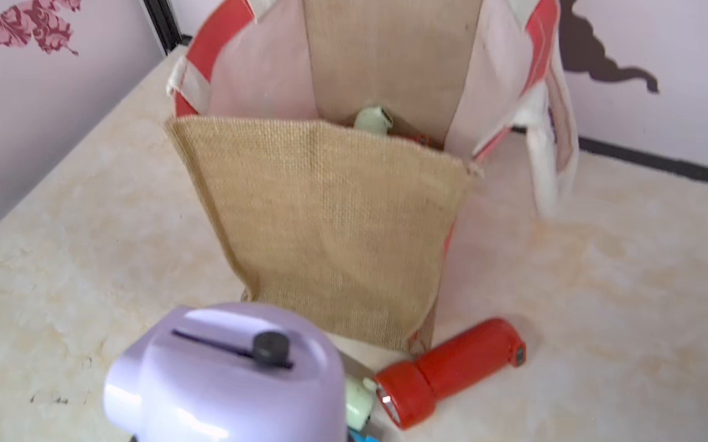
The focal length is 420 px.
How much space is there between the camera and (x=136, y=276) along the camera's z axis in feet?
1.521

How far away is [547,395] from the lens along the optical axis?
402 mm

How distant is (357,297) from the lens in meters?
0.387

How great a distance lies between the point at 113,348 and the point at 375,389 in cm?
28.0

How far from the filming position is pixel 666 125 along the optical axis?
1.767 feet

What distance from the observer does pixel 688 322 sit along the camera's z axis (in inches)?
17.17

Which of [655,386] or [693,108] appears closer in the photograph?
[655,386]

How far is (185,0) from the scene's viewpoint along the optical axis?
68.9 centimetres

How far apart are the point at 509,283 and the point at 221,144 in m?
0.317

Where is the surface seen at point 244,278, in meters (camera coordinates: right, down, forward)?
(-0.105, 0.051, 0.386)

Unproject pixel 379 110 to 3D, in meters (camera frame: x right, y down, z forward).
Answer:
(0.023, -0.113, 0.482)

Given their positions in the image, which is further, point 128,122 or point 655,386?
point 128,122

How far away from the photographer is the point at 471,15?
0.400 metres

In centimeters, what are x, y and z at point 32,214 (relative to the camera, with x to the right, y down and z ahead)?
(-46.8, -0.9, 52.1)

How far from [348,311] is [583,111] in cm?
35.6

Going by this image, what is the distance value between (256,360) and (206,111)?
26.2 cm

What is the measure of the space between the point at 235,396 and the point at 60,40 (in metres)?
0.731

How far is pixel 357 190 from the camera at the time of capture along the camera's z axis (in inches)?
10.45

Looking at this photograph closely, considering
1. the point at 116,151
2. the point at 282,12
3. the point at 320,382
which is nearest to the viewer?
the point at 320,382

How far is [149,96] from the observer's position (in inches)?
25.67

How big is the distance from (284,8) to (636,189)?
39.1 cm

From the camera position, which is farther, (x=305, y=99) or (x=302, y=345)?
(x=305, y=99)

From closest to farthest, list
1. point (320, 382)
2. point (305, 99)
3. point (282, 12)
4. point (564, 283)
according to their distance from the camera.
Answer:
point (320, 382), point (282, 12), point (564, 283), point (305, 99)
